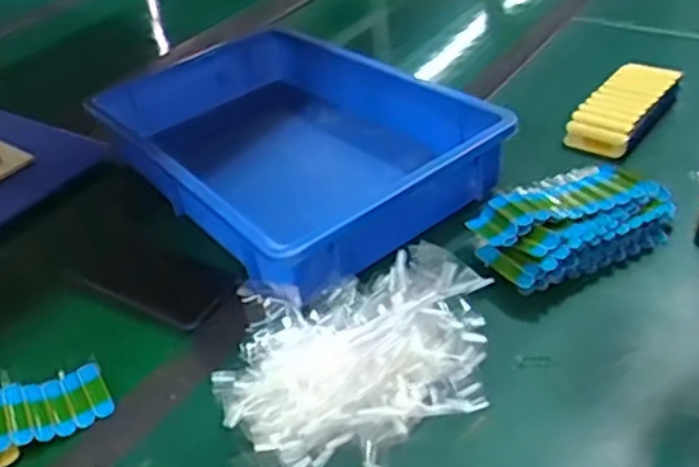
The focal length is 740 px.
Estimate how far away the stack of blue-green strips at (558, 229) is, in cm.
66.7
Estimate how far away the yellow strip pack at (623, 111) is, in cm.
81.9
